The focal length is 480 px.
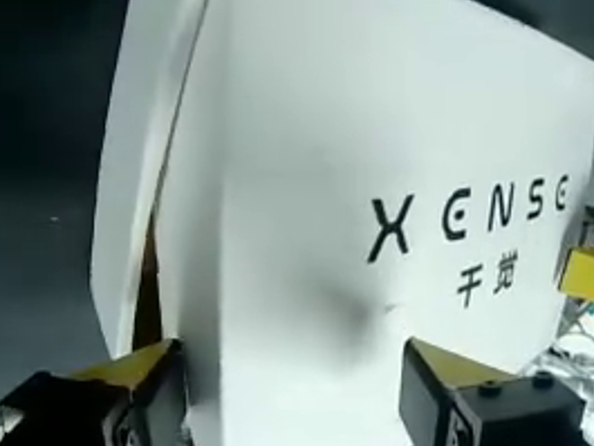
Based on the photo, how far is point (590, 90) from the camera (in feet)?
0.61

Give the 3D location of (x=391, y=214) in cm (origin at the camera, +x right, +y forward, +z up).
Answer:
(2.4, 11.8, 0.2)

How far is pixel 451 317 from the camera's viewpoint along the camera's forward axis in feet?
0.50

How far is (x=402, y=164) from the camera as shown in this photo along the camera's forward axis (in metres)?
0.12

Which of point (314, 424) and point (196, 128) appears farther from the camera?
point (314, 424)

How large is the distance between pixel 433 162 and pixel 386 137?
21mm

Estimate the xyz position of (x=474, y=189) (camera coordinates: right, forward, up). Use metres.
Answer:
(0.055, 0.141, 0.010)

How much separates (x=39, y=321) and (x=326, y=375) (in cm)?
12.8

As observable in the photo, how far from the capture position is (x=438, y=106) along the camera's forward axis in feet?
0.39

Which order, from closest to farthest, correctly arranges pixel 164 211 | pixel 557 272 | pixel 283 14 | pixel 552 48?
pixel 283 14, pixel 164 211, pixel 552 48, pixel 557 272

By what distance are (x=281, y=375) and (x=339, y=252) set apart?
0.112 ft

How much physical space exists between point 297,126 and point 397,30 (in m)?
0.04

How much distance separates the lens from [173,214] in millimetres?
106

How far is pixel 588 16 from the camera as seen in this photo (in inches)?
8.54

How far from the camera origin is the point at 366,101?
0.338ft

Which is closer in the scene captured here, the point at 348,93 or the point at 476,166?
the point at 348,93

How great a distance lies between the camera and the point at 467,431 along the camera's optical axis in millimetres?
76

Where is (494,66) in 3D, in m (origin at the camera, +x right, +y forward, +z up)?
(0.061, 0.130, 0.047)

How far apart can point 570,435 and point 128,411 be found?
8.2 cm

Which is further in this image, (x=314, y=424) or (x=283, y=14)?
(x=314, y=424)

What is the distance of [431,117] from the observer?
0.388ft

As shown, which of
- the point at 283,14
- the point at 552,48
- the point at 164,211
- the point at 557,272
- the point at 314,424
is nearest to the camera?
the point at 283,14

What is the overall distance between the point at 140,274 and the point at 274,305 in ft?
0.14
